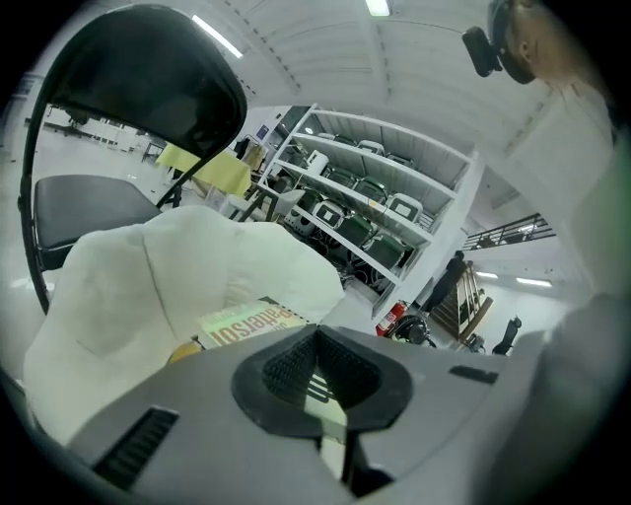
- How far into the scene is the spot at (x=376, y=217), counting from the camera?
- 148.4 centimetres
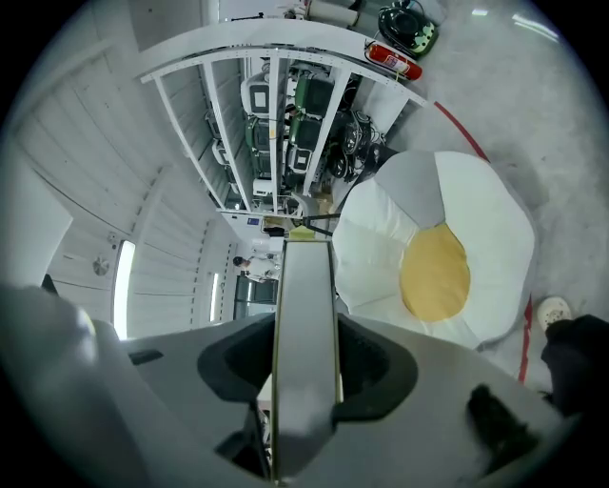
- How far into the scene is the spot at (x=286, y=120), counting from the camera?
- 137.0 centimetres
